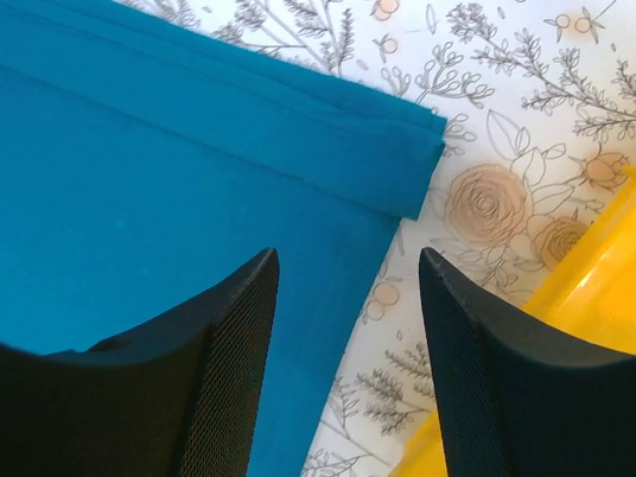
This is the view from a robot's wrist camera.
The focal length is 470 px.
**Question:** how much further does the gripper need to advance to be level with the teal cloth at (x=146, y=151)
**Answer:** Roughly 9.2 cm.

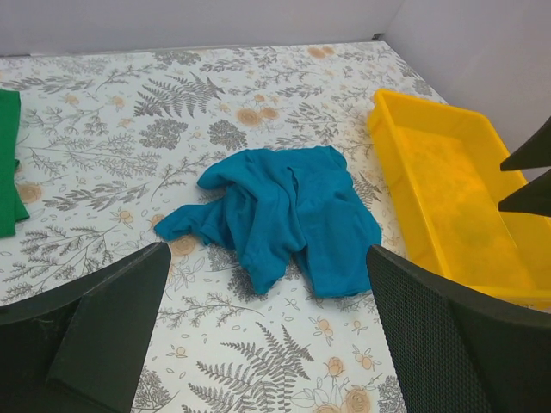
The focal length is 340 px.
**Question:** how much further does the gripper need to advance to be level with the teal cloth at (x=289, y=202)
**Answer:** Roughly 16.6 cm.

